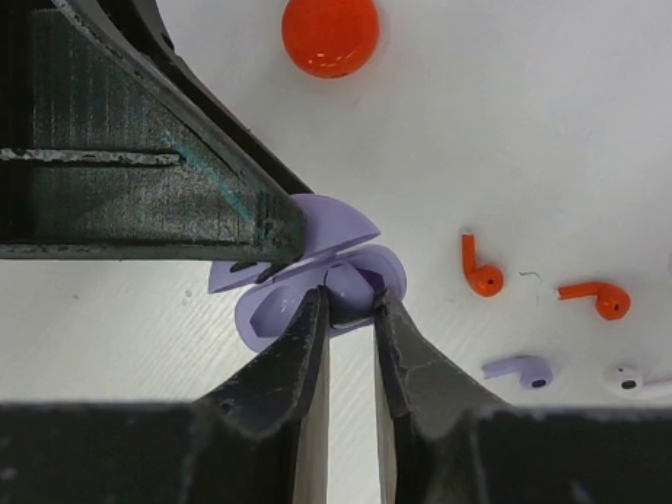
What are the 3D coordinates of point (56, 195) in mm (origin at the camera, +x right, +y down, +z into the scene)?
(-66, -13, 137)

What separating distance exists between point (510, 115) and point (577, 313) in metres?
0.101

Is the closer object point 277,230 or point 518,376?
point 277,230

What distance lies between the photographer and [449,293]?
11.00 inches

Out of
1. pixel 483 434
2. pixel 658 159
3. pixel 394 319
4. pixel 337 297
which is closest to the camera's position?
pixel 483 434

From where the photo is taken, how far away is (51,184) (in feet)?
0.450

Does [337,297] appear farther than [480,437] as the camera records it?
Yes

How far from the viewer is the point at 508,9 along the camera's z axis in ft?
0.892

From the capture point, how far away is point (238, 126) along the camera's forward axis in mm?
159

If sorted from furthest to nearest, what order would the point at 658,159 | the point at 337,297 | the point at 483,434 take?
1. the point at 658,159
2. the point at 337,297
3. the point at 483,434

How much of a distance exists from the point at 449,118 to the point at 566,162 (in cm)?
6.0

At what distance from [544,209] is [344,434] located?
0.150 m

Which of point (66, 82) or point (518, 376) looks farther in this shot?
point (518, 376)

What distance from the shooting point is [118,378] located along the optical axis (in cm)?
31.9

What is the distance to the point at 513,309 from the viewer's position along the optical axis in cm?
27.3

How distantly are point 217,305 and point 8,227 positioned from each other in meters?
0.173

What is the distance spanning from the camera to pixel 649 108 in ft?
0.847

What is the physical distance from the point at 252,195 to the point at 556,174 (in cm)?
18.6

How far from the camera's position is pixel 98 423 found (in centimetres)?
3.5

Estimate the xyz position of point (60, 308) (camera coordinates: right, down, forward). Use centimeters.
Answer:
(-15.5, 3.1, 32.6)

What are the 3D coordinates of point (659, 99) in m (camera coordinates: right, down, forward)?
(0.152, -0.072, 0.257)

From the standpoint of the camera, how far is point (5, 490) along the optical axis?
0.107ft

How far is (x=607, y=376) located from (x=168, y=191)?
0.734 ft
